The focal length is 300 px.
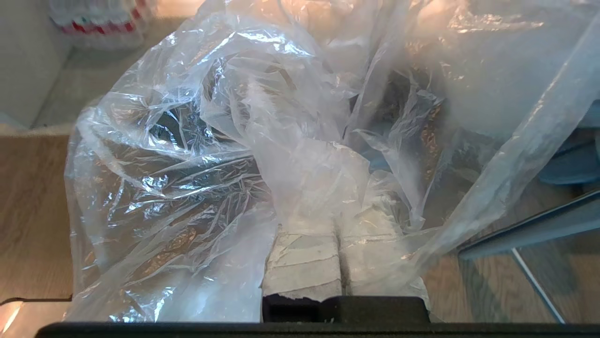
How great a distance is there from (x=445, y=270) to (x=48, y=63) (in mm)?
1280

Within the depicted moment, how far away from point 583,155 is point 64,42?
1.579 meters

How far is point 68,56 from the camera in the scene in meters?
1.021

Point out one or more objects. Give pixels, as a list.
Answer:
- trash bag (187, 154)

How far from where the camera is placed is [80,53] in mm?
1042

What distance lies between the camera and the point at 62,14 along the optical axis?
37.10 inches

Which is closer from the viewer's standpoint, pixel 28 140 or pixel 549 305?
pixel 549 305

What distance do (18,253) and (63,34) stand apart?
71.8 centimetres

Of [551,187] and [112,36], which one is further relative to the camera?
[112,36]

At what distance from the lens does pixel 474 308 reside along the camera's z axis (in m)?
0.650

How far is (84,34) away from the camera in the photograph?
3.280 feet

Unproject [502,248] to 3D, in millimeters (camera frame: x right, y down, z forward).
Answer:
(363, 141, 547)

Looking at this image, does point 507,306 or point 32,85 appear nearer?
point 507,306

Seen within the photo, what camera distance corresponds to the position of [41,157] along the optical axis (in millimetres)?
837

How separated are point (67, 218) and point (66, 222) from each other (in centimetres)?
1.0

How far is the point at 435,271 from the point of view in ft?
2.269

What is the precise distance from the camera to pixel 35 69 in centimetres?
89.6

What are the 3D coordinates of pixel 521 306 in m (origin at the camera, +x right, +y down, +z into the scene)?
(0.476, 0.295, 0.652)
